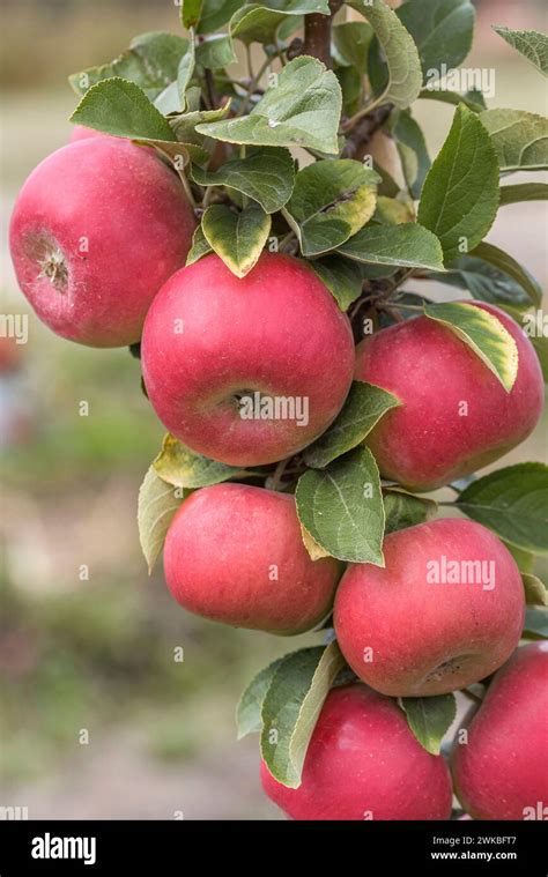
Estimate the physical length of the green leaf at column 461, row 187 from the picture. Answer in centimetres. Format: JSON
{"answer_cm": 5.5}

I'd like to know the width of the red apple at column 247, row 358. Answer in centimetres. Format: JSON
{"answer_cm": 7.6}

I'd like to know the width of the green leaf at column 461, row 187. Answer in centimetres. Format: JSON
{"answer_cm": 2.7}

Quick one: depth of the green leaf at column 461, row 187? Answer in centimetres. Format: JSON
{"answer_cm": 62.7}

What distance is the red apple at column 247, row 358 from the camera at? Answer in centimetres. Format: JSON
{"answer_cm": 59.9}

